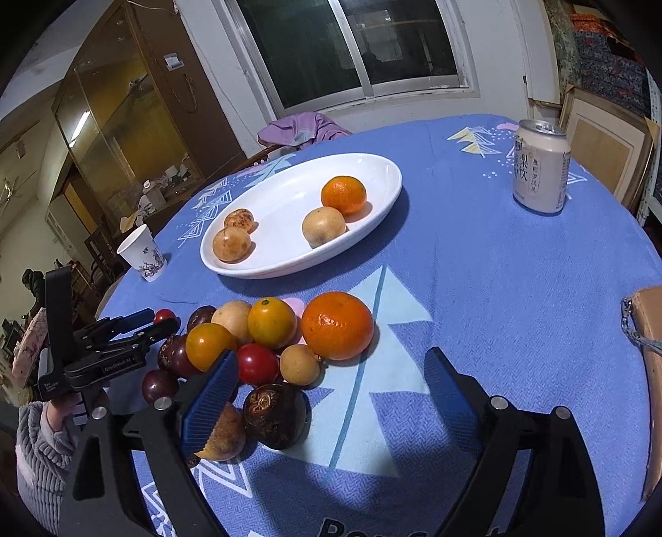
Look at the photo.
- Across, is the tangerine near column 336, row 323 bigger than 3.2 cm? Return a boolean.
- True
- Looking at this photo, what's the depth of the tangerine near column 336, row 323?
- 14.7 cm
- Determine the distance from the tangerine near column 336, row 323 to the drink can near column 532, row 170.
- 23.1 cm
